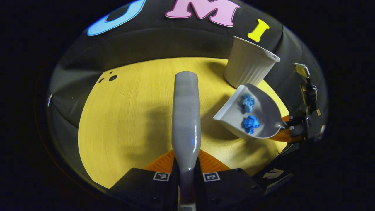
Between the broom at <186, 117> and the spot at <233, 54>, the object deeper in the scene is the spot at <233, 54>.
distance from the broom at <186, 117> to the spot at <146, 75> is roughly 33.5 cm
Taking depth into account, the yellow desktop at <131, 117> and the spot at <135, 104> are 5.2 cm apart.
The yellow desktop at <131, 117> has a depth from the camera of 23.0 cm.
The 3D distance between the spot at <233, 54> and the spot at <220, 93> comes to 17.3 cm.
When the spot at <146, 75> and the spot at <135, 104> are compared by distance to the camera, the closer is the spot at <135, 104>.
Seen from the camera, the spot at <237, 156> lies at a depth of 18.6 cm.
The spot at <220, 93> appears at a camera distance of 31.5 cm.
